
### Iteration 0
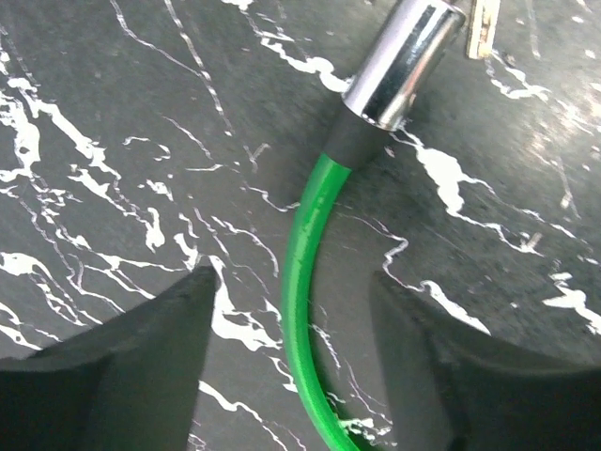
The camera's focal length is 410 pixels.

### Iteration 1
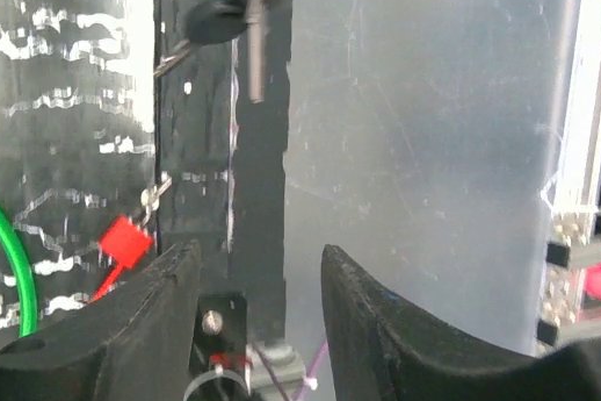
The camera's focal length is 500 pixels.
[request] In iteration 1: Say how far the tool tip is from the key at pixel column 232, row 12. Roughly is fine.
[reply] 70 mm
